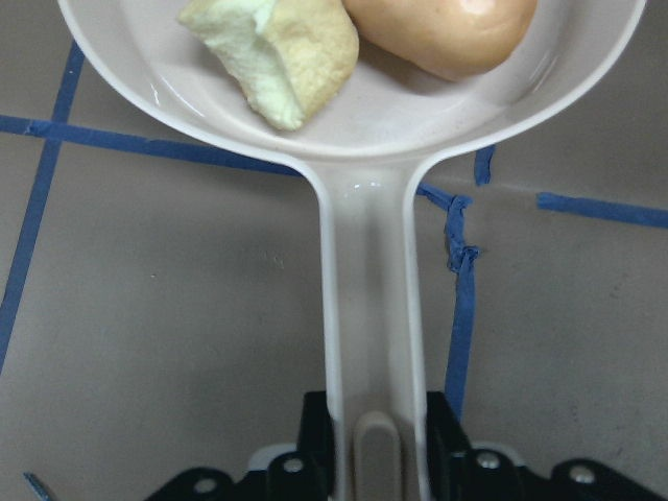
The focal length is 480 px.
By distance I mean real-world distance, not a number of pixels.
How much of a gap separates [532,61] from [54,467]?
0.972 ft

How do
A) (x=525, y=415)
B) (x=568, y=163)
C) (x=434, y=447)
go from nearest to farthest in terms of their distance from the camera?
(x=434, y=447), (x=525, y=415), (x=568, y=163)

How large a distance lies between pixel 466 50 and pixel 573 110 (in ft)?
0.36

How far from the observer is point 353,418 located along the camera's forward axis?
0.461 ft

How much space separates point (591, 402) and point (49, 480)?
0.27 meters

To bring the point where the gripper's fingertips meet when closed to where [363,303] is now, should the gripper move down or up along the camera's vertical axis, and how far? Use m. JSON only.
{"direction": "up", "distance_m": 0.042}

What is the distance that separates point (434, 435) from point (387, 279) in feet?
0.15

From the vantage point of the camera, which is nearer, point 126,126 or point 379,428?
point 379,428

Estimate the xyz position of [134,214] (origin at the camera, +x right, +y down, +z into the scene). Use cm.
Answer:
(-11.1, -2.1, 26.4)

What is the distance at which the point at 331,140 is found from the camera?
212 millimetres

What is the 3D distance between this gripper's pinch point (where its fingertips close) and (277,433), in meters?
0.10

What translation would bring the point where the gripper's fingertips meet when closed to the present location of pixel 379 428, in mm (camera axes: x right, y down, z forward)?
(0, -7, -22)

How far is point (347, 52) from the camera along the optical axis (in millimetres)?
203

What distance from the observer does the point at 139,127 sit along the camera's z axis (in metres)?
0.27

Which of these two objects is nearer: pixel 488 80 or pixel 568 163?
pixel 488 80

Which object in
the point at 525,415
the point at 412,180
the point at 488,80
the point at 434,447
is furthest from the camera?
the point at 525,415

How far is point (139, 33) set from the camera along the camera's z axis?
0.654 feet

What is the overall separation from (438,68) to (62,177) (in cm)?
21.0

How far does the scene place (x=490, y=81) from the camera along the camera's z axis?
8.19 inches

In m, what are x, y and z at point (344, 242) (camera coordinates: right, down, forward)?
(0.003, -0.003, 0.152)

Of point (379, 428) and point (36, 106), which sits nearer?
point (379, 428)

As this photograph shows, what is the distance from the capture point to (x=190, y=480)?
0.344ft

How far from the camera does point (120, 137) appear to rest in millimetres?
273

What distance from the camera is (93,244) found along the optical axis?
0.26m

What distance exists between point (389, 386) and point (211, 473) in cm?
5.8

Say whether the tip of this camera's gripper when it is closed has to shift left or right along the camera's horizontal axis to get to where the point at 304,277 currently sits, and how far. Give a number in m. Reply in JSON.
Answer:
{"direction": "left", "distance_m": 0.030}

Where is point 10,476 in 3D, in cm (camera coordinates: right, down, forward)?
(-16.4, 11.3, 24.2)
